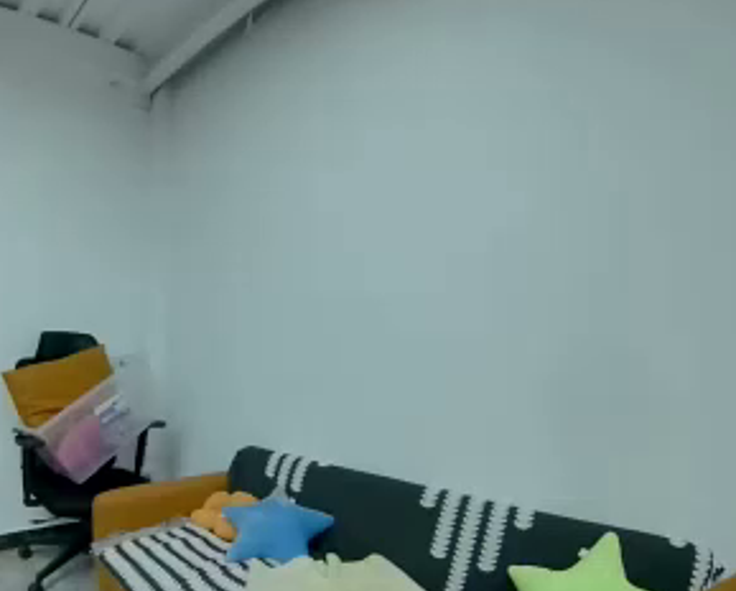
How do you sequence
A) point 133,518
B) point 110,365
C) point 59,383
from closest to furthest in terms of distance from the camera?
1. point 133,518
2. point 59,383
3. point 110,365

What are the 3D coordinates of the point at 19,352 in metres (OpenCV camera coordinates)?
(-1.573, 0.173, 1.303)

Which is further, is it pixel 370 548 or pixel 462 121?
pixel 462 121

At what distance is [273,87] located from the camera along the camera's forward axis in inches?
70.76

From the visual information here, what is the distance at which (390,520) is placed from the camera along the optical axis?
1.065 metres

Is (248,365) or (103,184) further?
(103,184)

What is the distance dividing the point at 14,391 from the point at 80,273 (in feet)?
2.458

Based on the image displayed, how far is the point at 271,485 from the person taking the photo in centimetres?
127.3

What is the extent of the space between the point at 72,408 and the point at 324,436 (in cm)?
95.4

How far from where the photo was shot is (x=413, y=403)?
1.211 metres

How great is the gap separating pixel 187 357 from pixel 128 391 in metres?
0.420

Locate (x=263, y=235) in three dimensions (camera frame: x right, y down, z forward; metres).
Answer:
(-0.422, -0.264, 1.656)

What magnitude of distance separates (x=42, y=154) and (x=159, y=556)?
2053 mm

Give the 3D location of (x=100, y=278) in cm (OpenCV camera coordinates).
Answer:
(-133.7, -16.0, 172.2)

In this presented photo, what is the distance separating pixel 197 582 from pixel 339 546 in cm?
47.4

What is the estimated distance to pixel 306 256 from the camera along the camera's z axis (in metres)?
1.523

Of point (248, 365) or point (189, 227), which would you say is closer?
point (248, 365)

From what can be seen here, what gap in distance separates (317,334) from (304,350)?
78 millimetres

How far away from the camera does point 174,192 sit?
6.757 ft

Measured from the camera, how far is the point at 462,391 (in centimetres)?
115.8

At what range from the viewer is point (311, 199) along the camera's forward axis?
156.2 cm

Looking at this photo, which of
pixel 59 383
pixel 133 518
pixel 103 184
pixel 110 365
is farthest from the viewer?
pixel 103 184

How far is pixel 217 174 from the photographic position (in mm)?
1892
